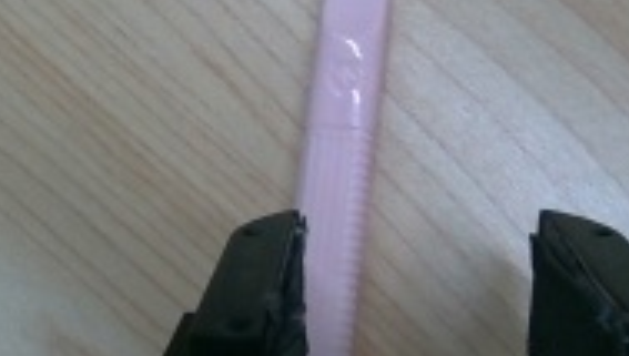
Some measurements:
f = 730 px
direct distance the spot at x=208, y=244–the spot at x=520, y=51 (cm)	6.7
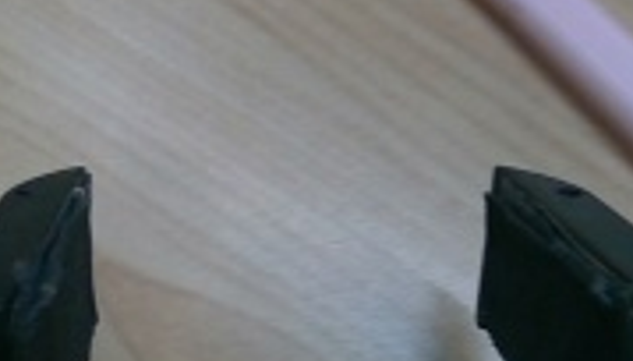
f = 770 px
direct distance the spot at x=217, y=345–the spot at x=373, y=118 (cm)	5.0
